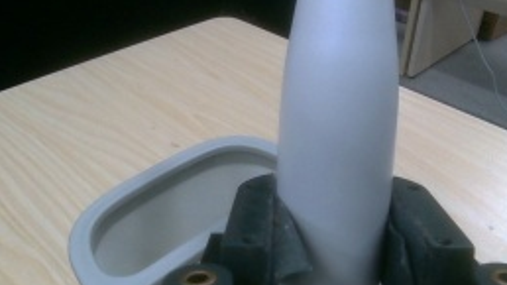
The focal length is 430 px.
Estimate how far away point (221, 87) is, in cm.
40.7
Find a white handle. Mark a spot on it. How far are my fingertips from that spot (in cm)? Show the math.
Where the fingertips would meet: pixel (321, 205), depth ≈ 11.2 cm
White handle: pixel (335, 160), depth ≈ 8.4 cm
Ahead = object depth - fingertip depth = 8.4 - 11.2 = -2.8 cm
Right of the fingertips ≈ 0.0 cm
Down from the fingertips ≈ -1.1 cm
Straight-line distance = √(ahead² + right² + down²) = √((-2.8)² + 0.0² + (-1.1)²) = 3.0 cm
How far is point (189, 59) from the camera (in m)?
0.447
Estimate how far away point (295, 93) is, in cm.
8.5
